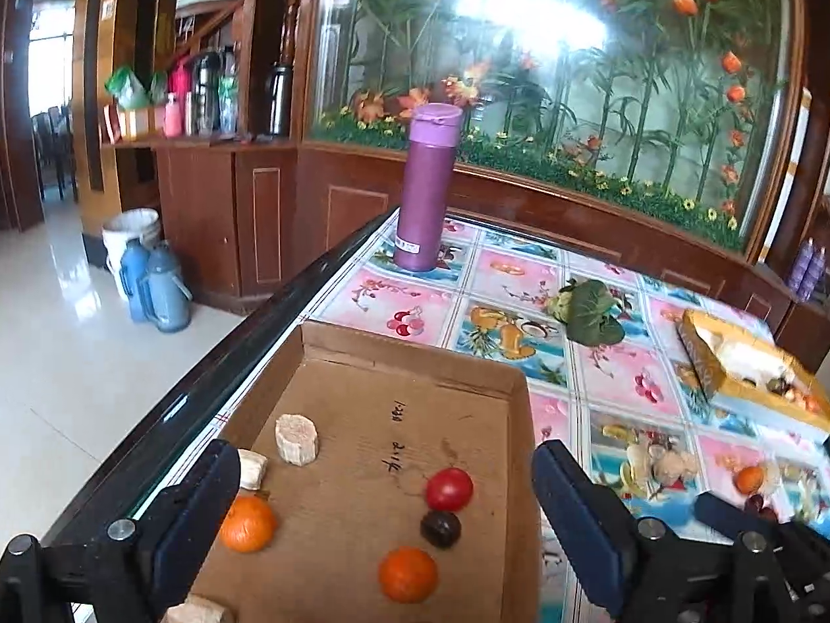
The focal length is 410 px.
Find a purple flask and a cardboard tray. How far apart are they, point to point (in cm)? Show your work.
Purple flask: at (438, 122), depth ~ 43.3 cm
Cardboard tray: at (397, 411), depth ~ 33.0 cm
Offset in the image plane ~ 31.7 cm
Depth offset = 43.3 - 33.0 = 10.3 cm
Straight-line distance = sqrt(offset in the image plane**2 + depth offset**2) = sqrt(31.7**2 + 10.3**2) = 33.3 cm
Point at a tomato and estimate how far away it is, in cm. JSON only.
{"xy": [448, 492], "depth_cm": 24.5}
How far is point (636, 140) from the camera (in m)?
1.11
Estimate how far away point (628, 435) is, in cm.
33.0
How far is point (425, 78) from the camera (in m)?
1.18
